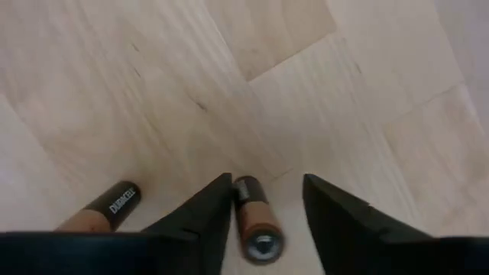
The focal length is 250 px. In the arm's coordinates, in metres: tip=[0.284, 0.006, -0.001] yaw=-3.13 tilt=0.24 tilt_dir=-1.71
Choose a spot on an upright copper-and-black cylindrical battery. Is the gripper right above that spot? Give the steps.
Upright copper-and-black cylindrical battery: at (254, 221)
Spot straight below the gripper: (268, 177)
Offset right in the image: about -0.009 m
Offset up in the image: about -0.004 m
Image right, in the arm's axes = (cos(yaw), sin(yaw)) = (cos(-3.13), sin(-3.13)) = (-1.000, -0.012)
Image up, in the arm's axes = (-sin(yaw), cos(yaw)) = (0.012, -1.000)
Move = offset right * image right + offset up * image up = -0.009 * (-1.000, -0.012) + (-0.004) * (0.012, -1.000) = (0.009, 0.004) m
Goal = tip + move = (0.284, 0.006) + (0.009, 0.004) = (0.293, 0.010) m
Length of the move = sqrt(0.009^2 + 0.004^2) = 0.010 m
Lined up (within 0.02 m)? 0.010 < 0.02, so yes
